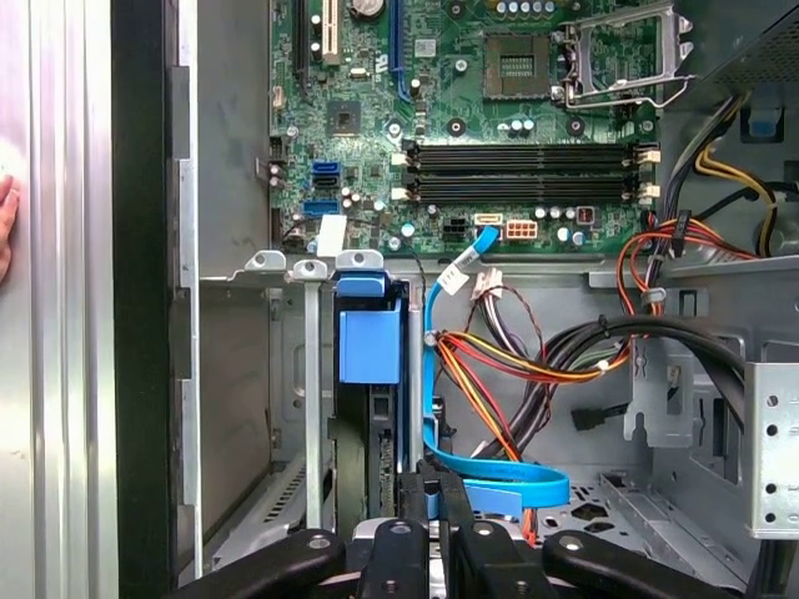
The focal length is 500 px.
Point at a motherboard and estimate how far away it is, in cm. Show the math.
Pixel: (426, 121)
Endpoints: (271, 129), (657, 129)
Apparent span = 657 − 271 = 386 px
Real span ≈ 24.4 cm
Depth = focal length × real span ÷ apparent span = 500 × 24.4 ÷ 386 = 31.6 cm
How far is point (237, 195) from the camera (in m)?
0.26
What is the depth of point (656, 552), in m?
0.24
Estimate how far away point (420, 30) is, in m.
0.31
